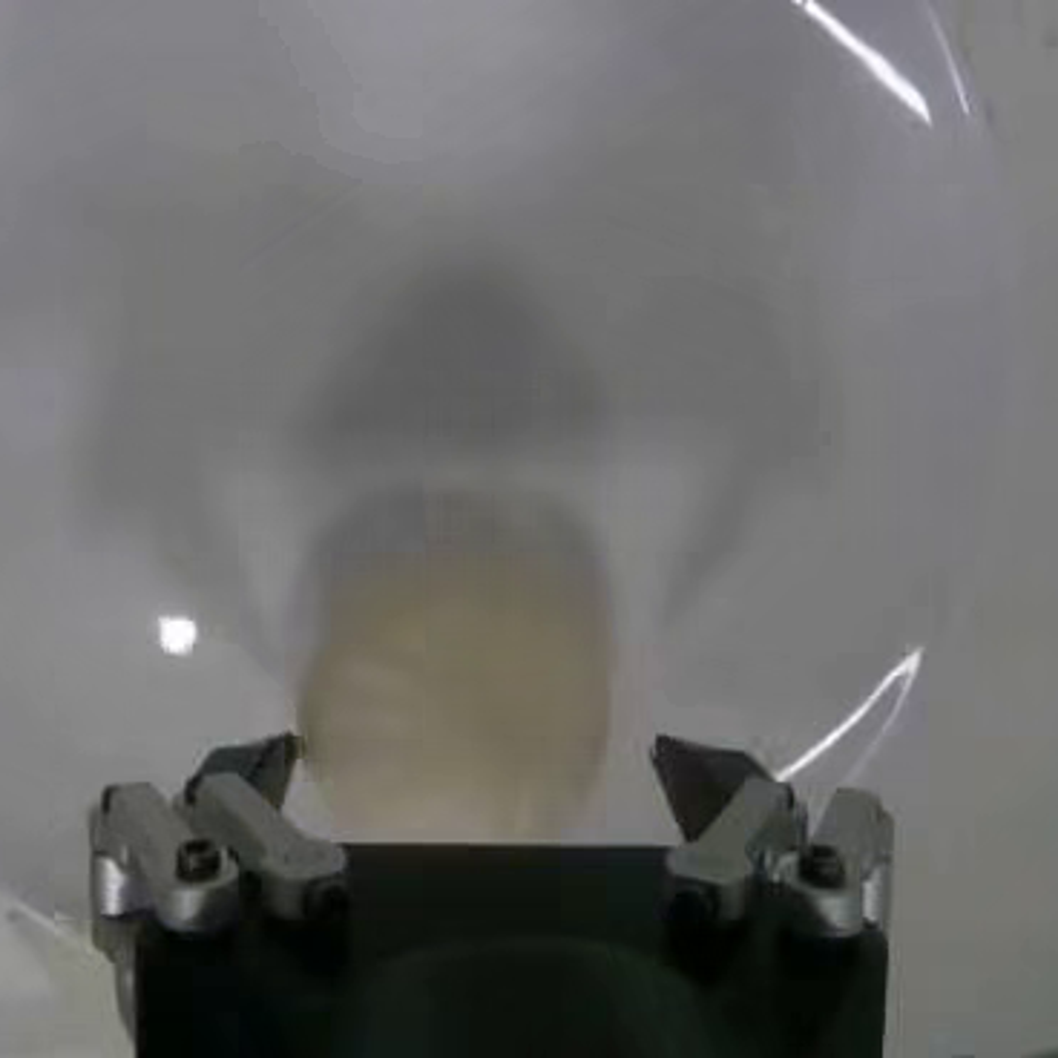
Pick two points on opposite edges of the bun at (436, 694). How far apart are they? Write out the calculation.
True span ≈ 8.5 cm
Edges: (303, 694), (608, 694)
Span in the image = 608 - 303 = 305 px
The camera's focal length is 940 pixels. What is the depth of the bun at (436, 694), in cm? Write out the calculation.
Depth = focal length · true span / span in the image = 940 · 8.5 / 305 = 26.2 cm
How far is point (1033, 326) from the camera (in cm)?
27.1
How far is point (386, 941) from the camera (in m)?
0.140
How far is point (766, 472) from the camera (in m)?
0.265
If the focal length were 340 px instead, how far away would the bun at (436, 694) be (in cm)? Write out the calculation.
Depth = focal length · true span / span in the image = 340 · 8.5 / 305 = 9.5 cm
